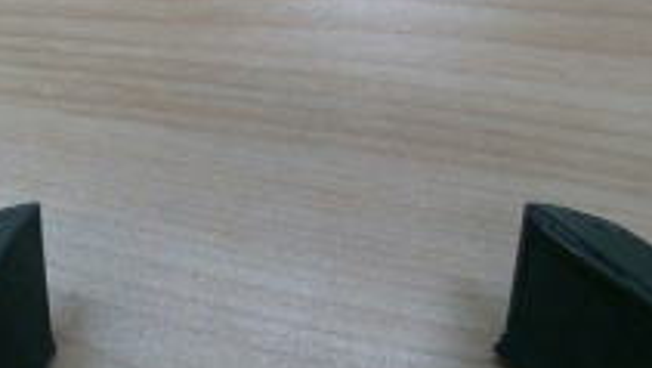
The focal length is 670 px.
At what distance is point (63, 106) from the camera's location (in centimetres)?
12.6

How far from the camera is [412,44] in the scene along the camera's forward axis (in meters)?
0.15

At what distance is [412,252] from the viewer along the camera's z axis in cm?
12.2

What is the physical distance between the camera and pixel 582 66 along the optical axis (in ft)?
0.49

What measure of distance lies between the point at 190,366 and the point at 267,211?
0.03 m

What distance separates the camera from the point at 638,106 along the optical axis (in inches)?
5.76

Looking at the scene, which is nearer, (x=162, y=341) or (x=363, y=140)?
(x=162, y=341)

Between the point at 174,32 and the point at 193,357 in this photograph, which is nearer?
the point at 193,357

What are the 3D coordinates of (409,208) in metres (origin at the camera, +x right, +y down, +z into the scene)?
(0.015, 0.005, 0.126)

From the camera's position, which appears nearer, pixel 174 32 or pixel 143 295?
pixel 143 295

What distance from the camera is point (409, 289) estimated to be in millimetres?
118

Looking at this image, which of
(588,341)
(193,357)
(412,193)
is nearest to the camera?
(588,341)

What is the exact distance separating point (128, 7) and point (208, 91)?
0.093 ft

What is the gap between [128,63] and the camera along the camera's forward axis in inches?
5.26

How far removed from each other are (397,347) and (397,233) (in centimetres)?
2.1

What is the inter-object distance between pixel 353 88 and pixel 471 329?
0.173ft

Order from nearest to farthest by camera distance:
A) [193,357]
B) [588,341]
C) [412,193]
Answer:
[588,341], [193,357], [412,193]

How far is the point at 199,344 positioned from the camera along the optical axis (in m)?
0.11

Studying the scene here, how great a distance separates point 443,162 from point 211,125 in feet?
0.15

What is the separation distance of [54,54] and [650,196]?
0.12m

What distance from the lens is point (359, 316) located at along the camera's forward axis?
0.373 ft

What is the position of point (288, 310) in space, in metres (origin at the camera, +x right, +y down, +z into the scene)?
(-0.006, 0.021, 0.112)

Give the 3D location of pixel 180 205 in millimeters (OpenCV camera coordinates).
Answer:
(-27, 4, 120)
